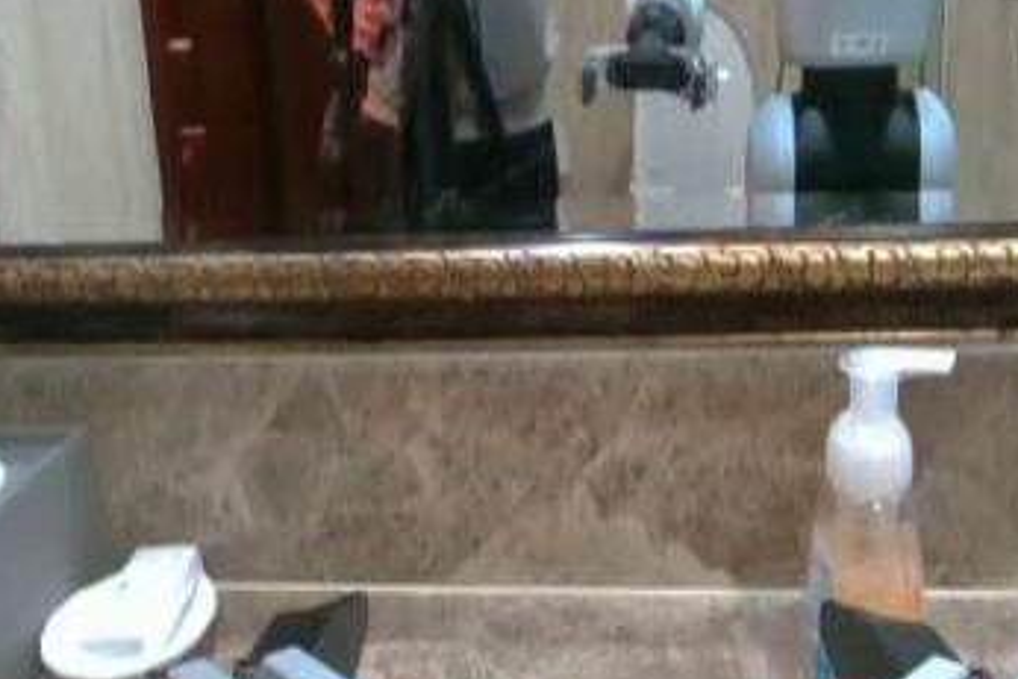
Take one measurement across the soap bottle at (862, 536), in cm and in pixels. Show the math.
True size ≈ 4.5 cm
Edges: (812, 530), (920, 544)
Apparent size = √((920 - 812)² + (544 - 530)²) = 109 px
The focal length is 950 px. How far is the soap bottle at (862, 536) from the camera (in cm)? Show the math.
Distance = focal length × true size / apparent size = 950 × 4.5 / 109 = 39.2 cm
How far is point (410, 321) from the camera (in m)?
0.515
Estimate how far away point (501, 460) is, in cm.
52.1
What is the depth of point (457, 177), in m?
1.377
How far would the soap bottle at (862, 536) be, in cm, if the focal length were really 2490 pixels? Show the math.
Distance = focal length × true size / apparent size = 2490 × 4.5 / 109 = 102.8 cm
